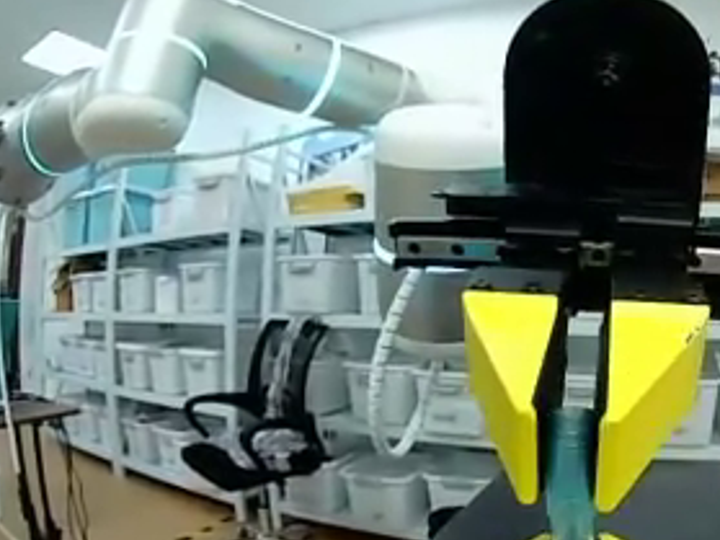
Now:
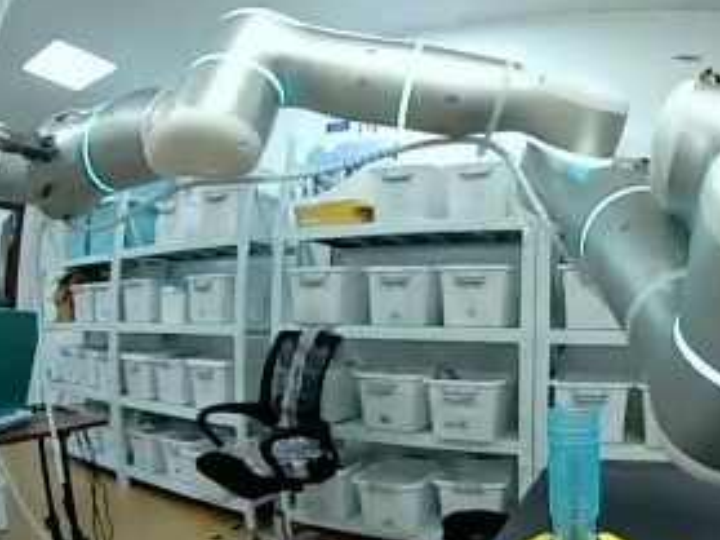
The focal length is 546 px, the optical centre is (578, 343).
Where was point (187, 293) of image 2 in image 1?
[180, 282]
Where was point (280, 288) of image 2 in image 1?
[270, 276]
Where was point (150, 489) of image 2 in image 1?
[145, 479]
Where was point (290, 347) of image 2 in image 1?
[278, 336]
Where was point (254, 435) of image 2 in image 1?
[241, 426]
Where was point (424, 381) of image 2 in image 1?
[413, 372]
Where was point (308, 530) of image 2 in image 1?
[297, 524]
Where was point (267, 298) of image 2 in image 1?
[258, 287]
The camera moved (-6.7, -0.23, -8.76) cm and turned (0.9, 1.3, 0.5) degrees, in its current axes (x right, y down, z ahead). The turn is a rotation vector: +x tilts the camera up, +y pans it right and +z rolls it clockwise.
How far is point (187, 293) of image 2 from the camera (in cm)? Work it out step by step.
In image 1: (180, 282)
Lens distortion: too large to triangulate
Depth by eye ≈ 226.2 cm
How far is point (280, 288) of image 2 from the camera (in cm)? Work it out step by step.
In image 1: (270, 276)
Lens distortion: too large to triangulate
Depth by eye ≈ 214.2 cm
